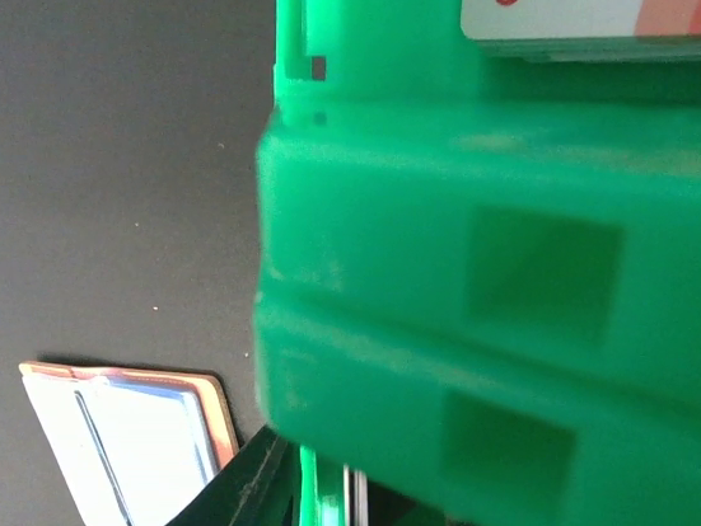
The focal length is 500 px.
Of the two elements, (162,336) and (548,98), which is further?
(162,336)

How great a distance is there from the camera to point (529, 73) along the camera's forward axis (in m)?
0.094

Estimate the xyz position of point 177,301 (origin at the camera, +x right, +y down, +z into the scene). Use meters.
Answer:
(-0.062, 0.014, 0.178)

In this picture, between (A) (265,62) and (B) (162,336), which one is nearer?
(A) (265,62)

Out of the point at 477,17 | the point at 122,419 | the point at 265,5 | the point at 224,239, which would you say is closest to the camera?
the point at 477,17

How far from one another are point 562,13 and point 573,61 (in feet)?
0.041

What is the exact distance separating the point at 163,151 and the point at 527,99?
0.368 feet

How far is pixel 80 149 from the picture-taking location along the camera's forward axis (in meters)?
0.184

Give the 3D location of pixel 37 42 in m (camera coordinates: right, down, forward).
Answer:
(-0.113, -0.079, 0.179)

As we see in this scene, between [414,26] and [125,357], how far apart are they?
18.4 centimetres

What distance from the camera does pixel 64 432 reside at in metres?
0.248

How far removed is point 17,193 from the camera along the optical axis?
22.3 centimetres

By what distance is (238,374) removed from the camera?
0.170 metres

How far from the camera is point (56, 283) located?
227 millimetres

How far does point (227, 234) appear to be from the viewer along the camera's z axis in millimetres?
153

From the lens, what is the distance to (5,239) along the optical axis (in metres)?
0.245
